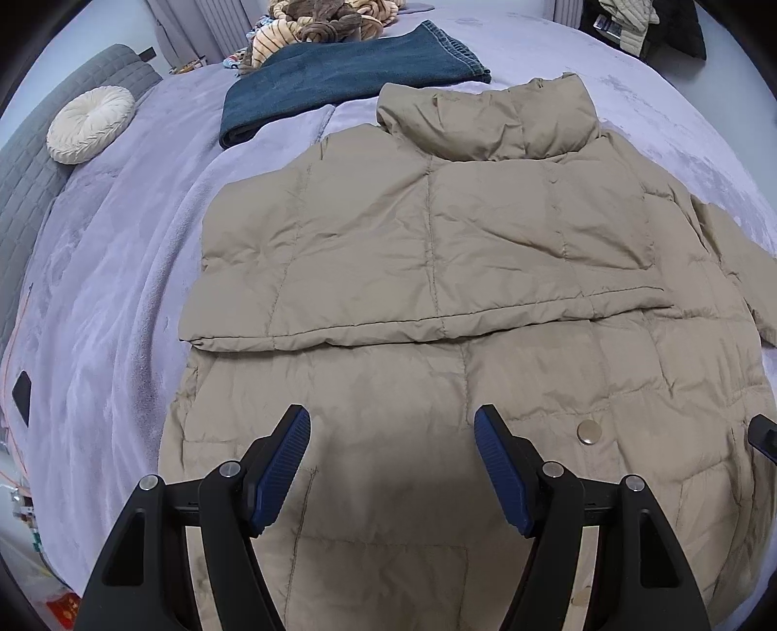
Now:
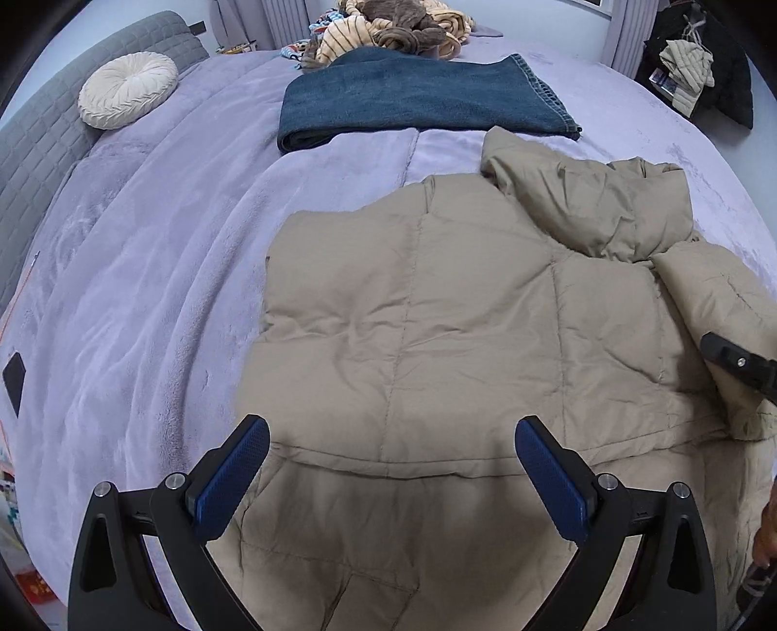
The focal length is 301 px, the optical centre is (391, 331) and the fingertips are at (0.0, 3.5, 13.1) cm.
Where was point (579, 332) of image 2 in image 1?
[447, 216]
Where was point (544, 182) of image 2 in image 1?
[419, 112]
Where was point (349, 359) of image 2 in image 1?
[254, 273]
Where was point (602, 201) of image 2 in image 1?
[483, 115]
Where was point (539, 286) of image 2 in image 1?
[412, 191]
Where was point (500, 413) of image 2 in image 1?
[363, 285]
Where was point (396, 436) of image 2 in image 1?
[280, 316]
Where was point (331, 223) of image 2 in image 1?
[244, 184]
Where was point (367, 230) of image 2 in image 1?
[270, 183]
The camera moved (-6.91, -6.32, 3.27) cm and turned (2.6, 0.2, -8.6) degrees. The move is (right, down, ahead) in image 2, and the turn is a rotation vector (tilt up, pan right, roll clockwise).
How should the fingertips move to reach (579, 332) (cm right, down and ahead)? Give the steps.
Same point in image 1: (447, 216)
Lens distortion: too large to triangulate
Depth: about 16.4 cm
Right of the camera: about 11.9 cm
Down from the camera: about 0.1 cm
Offset = (right, down, depth) - fingertips = (11.9, 0.1, 16.4) - (0.0, 3.5, 13.1) = (11.9, -3.4, 3.3) cm
Between the fingers? no
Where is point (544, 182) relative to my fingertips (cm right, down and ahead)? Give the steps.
Same point in image 1: (419, 112)
Lens distortion: too large to triangulate
Depth: about 19.9 cm
Right of the camera: about 12.5 cm
Down from the camera: about -12.1 cm
Offset = (right, down, depth) - fingertips = (12.5, -12.1, 19.9) - (0.0, 3.5, 13.1) = (12.5, -15.6, 6.8) cm
Between the fingers? no
